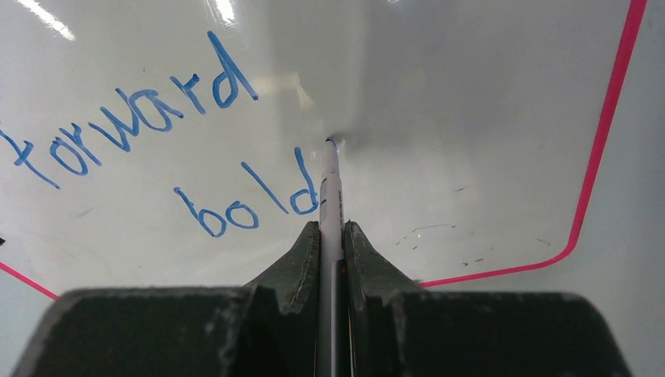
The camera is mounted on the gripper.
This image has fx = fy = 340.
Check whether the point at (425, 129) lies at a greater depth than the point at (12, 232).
Nope
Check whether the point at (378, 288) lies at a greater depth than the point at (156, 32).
Nope
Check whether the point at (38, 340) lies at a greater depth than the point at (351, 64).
Nope
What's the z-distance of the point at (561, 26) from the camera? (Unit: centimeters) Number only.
14.2
